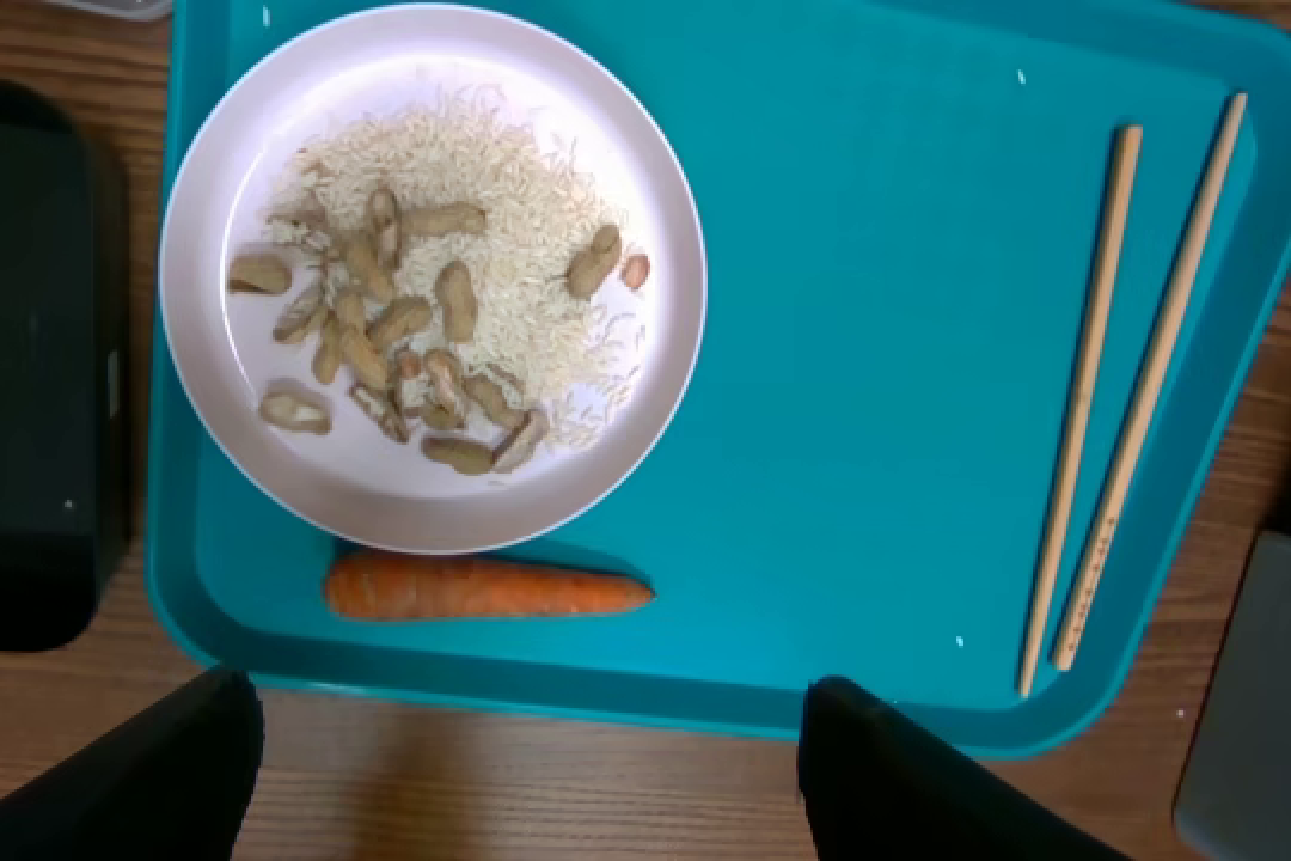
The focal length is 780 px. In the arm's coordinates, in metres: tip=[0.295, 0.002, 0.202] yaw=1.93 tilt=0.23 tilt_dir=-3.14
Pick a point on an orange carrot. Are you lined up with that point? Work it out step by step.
Orange carrot: at (383, 587)
Spot straight below the gripper: (486, 397)
Offset right in the image ~ -0.039 m
Offset up in the image ~ -0.069 m
Image right, in the arm's axes = (cos(yaw), sin(yaw)) = (cos(1.93), sin(1.93)) = (-0.352, 0.936)
Image up, in the arm's axes = (-sin(yaw), cos(yaw)) = (-0.936, -0.352)
Move = offset right * image right + offset up * image up = -0.039 * (-0.352, 0.936) + (-0.069) * (-0.936, -0.352) = (0.078, -0.012) m
Target = tip + move = (0.295, 0.002) + (0.078, -0.012) = (0.373, -0.010) m
Distance to move = sqrt(0.078**2 + (-0.012)**2) = 0.079 m
Lined up (within 0.02 m)? 0.079 >= 0.02, so no
